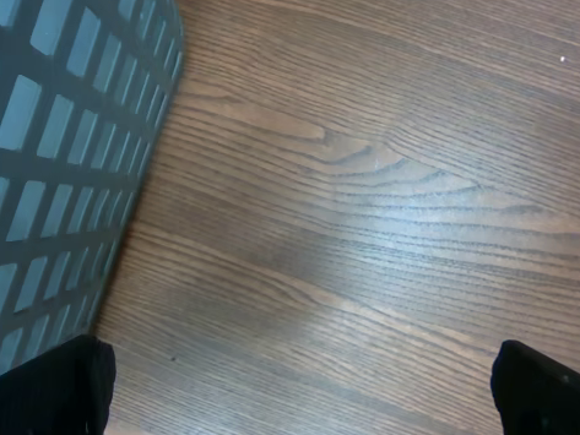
What's the distance to the surface at (422, 164) from the camera position? Measure in cm. No need to be exact. Spell it out. -> thirty-two centimetres
Estimate the distance between the camera and the surface at (251, 86). Measure in cm. No need to be exact. Spell it out. -> thirty-three centimetres
So how far away from us is the surface at (359, 358) in this picture? Measure in cm. No need to be exact. Spell it out. -> thirty-two centimetres
What's the depth to the surface at (128, 47)? Measure in cm. No need to be exact. Spell it out. -> twenty-one centimetres
Can you measure the surface at (359, 358) to the surface at (422, 164)? Measure in cm. No need to be exact. Spell it out. -> seventeen centimetres
